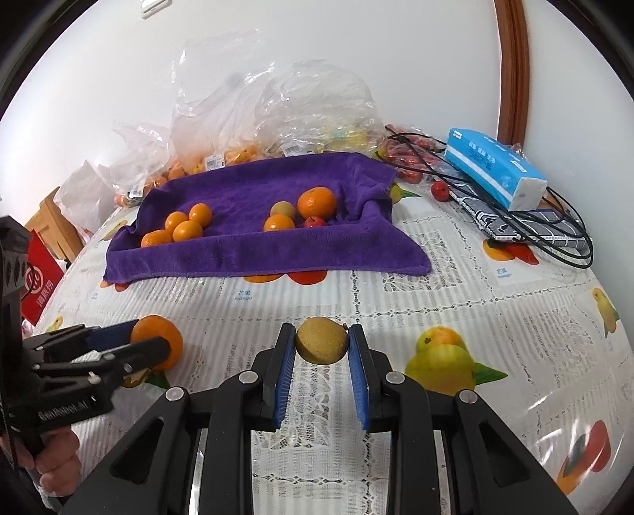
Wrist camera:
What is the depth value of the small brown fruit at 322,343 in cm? 10.5 cm
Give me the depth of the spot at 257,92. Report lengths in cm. 29.7 cm
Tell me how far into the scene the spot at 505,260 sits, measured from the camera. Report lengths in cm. 20.0 cm
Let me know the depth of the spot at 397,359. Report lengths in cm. 15.3 cm
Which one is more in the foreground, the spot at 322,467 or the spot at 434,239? the spot at 322,467
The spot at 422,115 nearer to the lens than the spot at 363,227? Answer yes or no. no
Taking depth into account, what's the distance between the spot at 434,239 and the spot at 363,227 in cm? 9.2 cm
